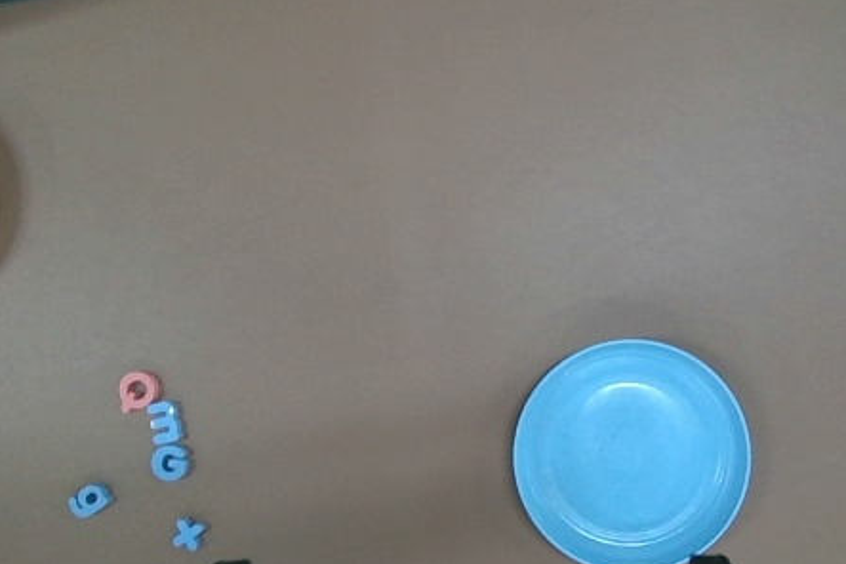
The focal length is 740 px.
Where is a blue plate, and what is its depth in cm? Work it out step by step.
Position in the image: (633, 456)
Endpoints: (515, 456), (749, 456)
Apparent size = 749 − 515 = 234 px
Physical size ≈ 19.6 cm
Depth = focal length × physical size ÷ apparent size = 740 × 19.6 ÷ 234 = 62.0 cm
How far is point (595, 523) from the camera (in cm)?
63.5
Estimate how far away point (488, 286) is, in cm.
64.5
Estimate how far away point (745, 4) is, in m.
0.636
